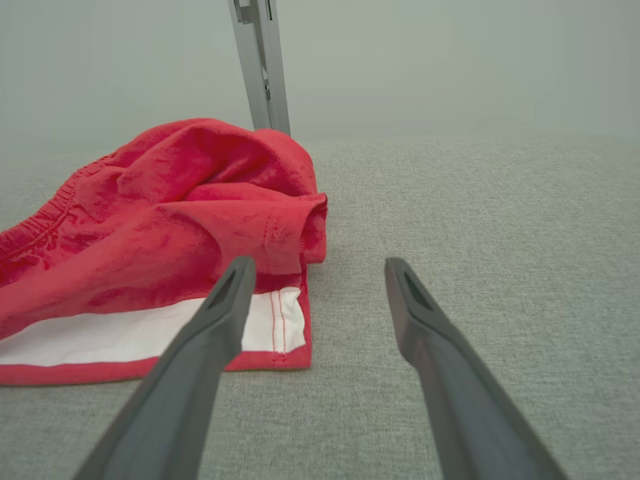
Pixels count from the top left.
The z-distance from the camera to the surface at 157,297 is 18.9 centimeters.
Comparing the surface at 217,441 with the surface at 410,218, the object at greater depth is the surface at 410,218.
The distance separating the surface at 418,92 and the surface at 217,441 is roughly 65.5 centimeters.
Seen from the camera, the surface at 418,92 lies further off than the surface at 449,270 by about 42.3 centimeters.
The surface at 215,210 has a depth from the camera of 16.5 centimeters.
The distance between the lens and the surface at 206,93 is 64.5 centimeters.
The real-world distance between the surface at 215,210 and the surface at 157,297 is approximately 6.9 centimeters.
Measured in 3D, the distance from the surface at 410,218 to the surface at 449,270 is 5.6 centimeters.
